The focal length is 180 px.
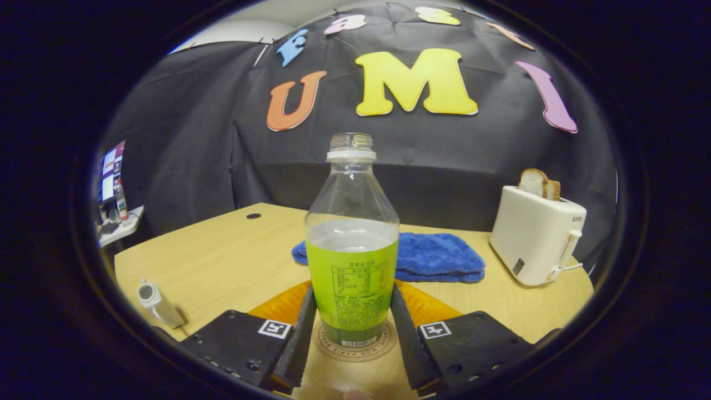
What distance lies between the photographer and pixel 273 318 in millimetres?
76

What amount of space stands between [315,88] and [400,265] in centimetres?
72.2

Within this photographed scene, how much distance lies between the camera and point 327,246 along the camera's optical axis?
0.093 m

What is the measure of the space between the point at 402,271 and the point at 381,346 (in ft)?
0.463

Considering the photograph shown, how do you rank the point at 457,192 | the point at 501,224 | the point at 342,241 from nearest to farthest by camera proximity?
the point at 342,241 < the point at 501,224 < the point at 457,192

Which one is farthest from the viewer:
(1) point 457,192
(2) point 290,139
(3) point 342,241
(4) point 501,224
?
(2) point 290,139

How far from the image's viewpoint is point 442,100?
1.143 ft

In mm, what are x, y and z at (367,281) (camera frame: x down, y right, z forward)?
(41, 9, 95)

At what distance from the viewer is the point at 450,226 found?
452mm

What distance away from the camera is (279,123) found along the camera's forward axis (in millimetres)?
622

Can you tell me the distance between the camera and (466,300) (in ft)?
0.624

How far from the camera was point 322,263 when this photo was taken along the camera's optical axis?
0.097 m

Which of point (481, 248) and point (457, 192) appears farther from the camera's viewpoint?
point (457, 192)

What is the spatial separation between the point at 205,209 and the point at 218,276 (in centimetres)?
74.5

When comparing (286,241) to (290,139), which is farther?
(290,139)

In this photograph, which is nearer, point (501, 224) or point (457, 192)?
point (501, 224)

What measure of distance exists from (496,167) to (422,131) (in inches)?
8.59

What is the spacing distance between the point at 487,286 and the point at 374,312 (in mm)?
227

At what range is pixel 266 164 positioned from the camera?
687 mm

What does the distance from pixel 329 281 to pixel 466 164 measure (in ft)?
1.461

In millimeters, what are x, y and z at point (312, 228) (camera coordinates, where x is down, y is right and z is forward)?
(7, -22, 100)

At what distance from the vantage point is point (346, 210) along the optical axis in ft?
0.319

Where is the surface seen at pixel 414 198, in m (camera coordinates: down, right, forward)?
(-0.058, 0.168, 0.474)
